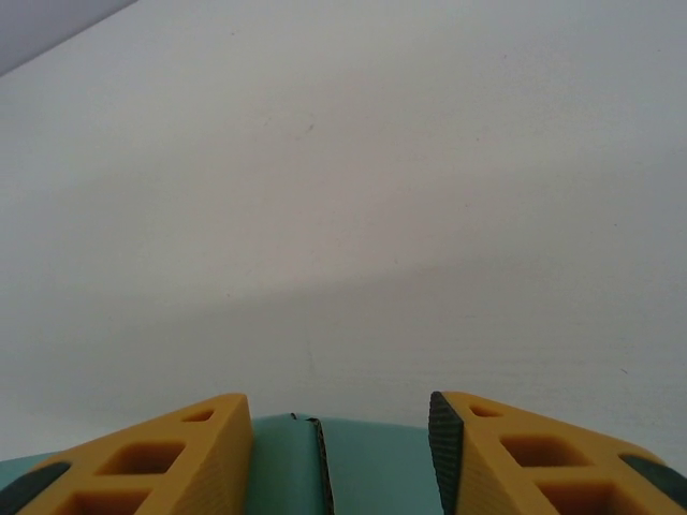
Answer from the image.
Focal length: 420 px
which way in the cam pic up or down so the jaws face the paper box at (375,467)
[a] up [b] down
=> b
Which side of the fingers is the paper box at (375,467) on, and how far over (cm)?
=> right: 1.1 centimetres
Along the line the hand is pointing, how far ahead of the fingertips does the paper box at (375,467) lie?
[a] 9.2 centimetres [b] 5.3 centimetres
=> b
